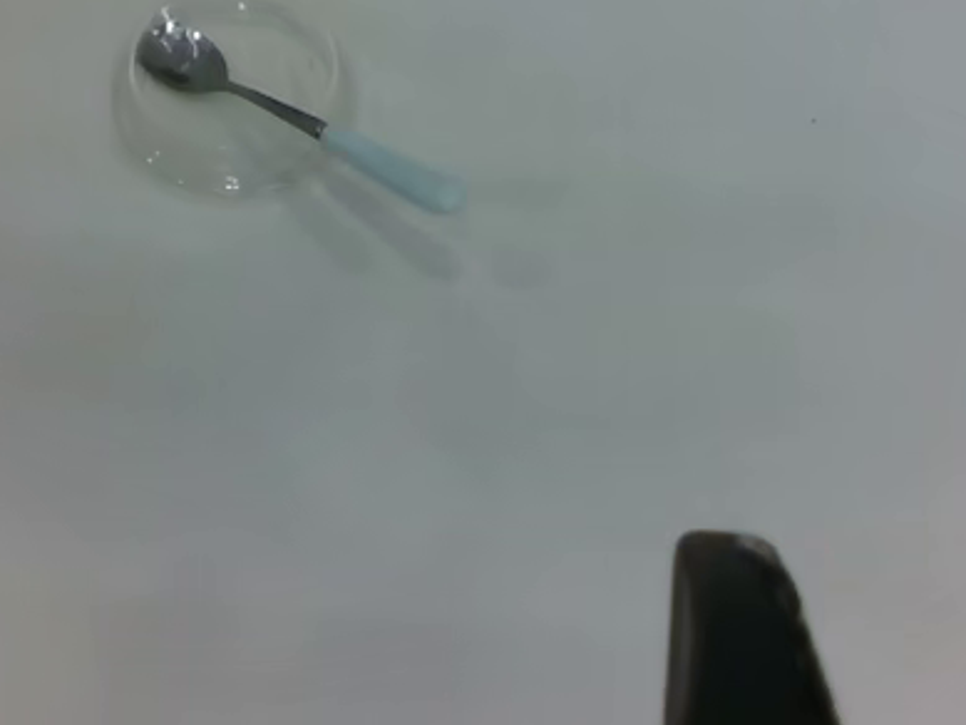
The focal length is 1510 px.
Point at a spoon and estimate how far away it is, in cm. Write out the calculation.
Location: (175, 50)
Opposite edges: (143, 35), (450, 212)
Size in pixels = sqrt((450 - 143)**2 + (212 - 35)**2) = 354 px
Real size ~ 13.0 cm
Depth = focal length * real size / size in pixels = 1510 * 13.0 / 354 = 55.5 cm
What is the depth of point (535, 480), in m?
0.48
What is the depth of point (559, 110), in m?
0.55
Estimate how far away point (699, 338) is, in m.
0.51
